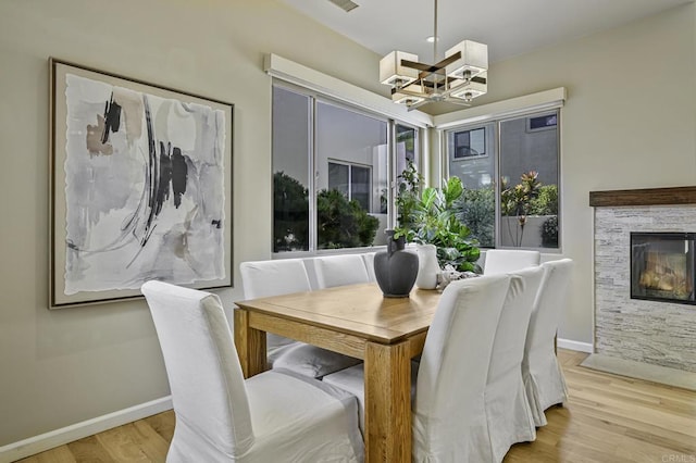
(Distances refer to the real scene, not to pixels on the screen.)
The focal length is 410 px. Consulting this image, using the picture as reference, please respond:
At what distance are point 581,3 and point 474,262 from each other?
8.62 ft

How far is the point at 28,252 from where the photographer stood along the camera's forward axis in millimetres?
2150

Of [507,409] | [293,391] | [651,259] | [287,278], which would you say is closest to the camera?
[293,391]

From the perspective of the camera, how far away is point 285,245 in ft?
11.7

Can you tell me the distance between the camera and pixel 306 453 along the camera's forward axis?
4.99 ft

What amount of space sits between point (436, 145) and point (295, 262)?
3.17m

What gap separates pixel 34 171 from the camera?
2.16 meters

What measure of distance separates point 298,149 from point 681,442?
3307 mm

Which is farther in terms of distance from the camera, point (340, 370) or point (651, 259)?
point (651, 259)

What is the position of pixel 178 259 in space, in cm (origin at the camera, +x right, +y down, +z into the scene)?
(-113, 18, 272)

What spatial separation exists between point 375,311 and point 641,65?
3512 mm

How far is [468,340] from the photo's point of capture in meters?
1.65

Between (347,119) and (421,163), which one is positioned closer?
(347,119)

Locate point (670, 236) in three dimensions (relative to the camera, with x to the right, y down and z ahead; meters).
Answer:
(2.71, 0.04, 3.42)

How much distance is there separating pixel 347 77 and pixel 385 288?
252 cm

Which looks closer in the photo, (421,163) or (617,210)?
(617,210)

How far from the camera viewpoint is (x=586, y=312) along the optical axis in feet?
12.9

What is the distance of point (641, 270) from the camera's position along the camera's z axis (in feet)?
11.8

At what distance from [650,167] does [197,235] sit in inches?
150

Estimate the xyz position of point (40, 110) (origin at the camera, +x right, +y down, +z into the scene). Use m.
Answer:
(-1.64, -0.65, 2.18)

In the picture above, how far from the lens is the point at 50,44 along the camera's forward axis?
7.25ft

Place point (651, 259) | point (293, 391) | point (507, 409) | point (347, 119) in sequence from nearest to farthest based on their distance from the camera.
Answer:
point (293, 391)
point (507, 409)
point (651, 259)
point (347, 119)

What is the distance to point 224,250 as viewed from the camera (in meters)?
2.99
